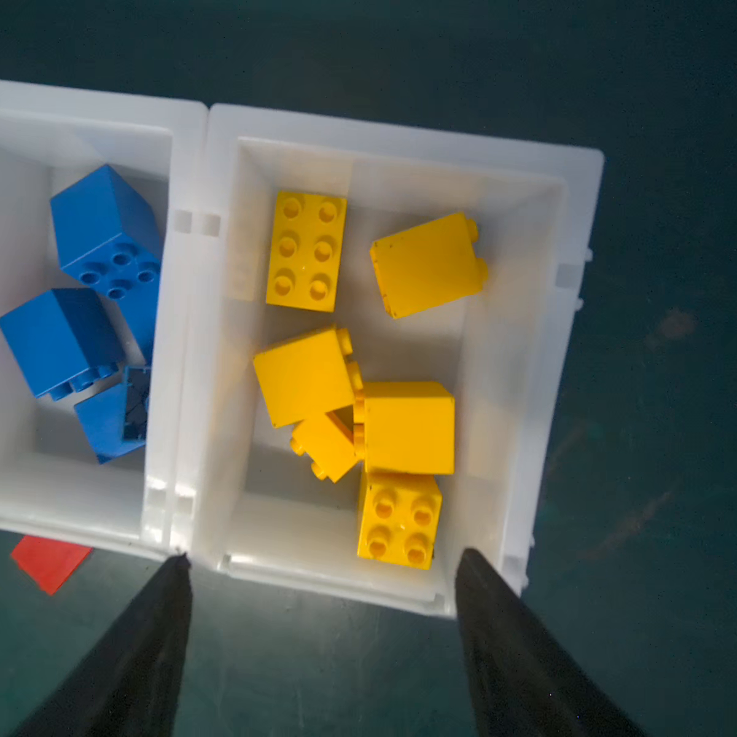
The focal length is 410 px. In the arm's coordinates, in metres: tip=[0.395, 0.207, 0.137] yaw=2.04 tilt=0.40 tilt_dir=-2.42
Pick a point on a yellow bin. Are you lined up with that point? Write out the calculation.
Yellow bin: pixel (577, 191)
Spot straight below the gripper: (331, 439)
Error right in the picture ≈ 0.076 m
Error up in the picture ≈ 0.090 m
Picture right, in the arm's axes = (cos(yaw), sin(yaw)) = (cos(2.04), sin(2.04)) = (-0.452, 0.892)
Picture up, in the arm's axes = (-sin(yaw), cos(yaw)) = (-0.892, -0.452)
Move = error right × picture right + error up × picture up = 0.076 × (-0.452, 0.892) + 0.090 × (-0.892, -0.452) = (-0.115, 0.027) m
New position = tip + move = (0.395, 0.207) + (-0.115, 0.027) = (0.280, 0.234) m
Length of the move = √((-0.115)² + 0.027²) = 0.118 m
Lined up (within 0.02 m)? 0.118 ≥ 0.02, so no
